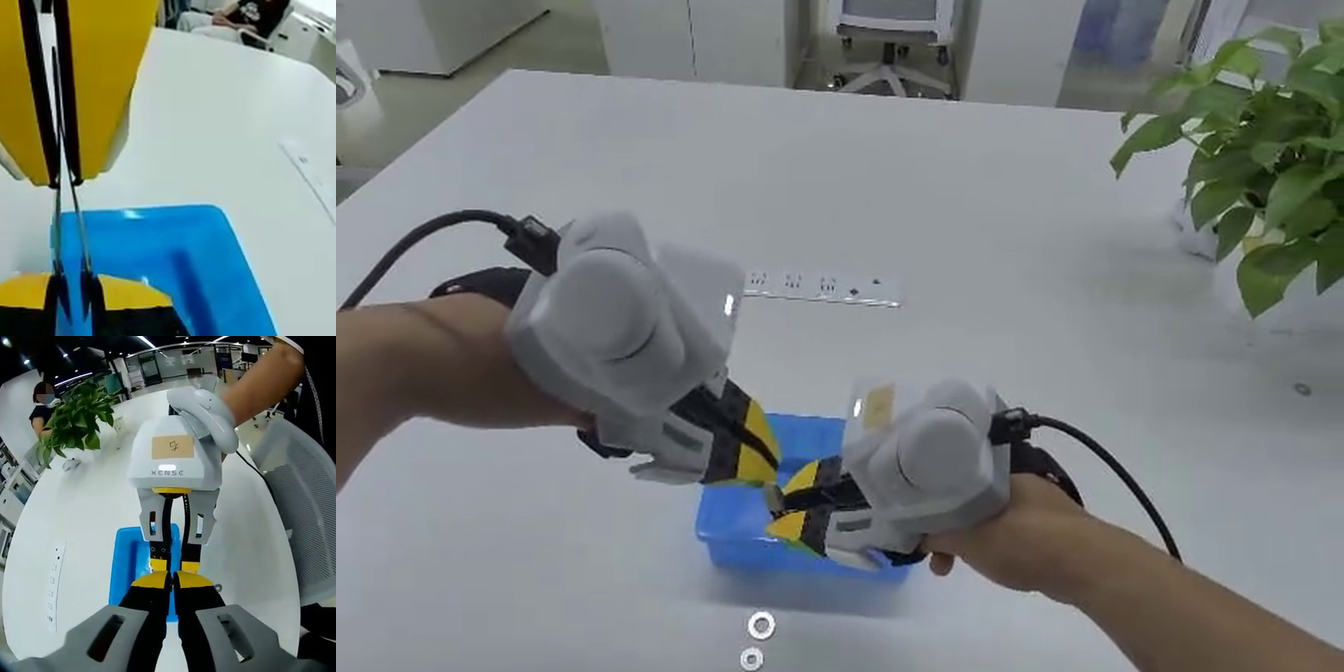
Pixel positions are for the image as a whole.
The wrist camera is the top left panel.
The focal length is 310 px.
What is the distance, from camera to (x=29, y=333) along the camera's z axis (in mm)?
65

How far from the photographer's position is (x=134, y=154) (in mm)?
321

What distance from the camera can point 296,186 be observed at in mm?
381

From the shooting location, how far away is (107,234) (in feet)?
0.64

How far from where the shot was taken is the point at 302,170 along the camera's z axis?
0.41 metres

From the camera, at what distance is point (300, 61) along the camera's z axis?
2867mm

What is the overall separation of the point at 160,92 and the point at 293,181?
0.751 ft

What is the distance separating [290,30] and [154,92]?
328.9 cm

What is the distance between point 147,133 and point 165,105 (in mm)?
77

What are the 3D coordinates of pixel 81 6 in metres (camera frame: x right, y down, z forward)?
(-0.016, -0.032, 0.053)

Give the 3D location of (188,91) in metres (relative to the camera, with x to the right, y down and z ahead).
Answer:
(0.035, -0.119, 0.478)

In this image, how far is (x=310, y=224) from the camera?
336 mm

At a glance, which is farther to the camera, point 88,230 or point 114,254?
point 114,254

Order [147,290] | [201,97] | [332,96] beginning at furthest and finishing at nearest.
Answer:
[332,96] > [201,97] > [147,290]

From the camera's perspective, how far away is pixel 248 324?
17.6 cm

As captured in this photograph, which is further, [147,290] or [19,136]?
[147,290]

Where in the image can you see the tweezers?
(60, 205)

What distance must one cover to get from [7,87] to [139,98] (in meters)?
0.37
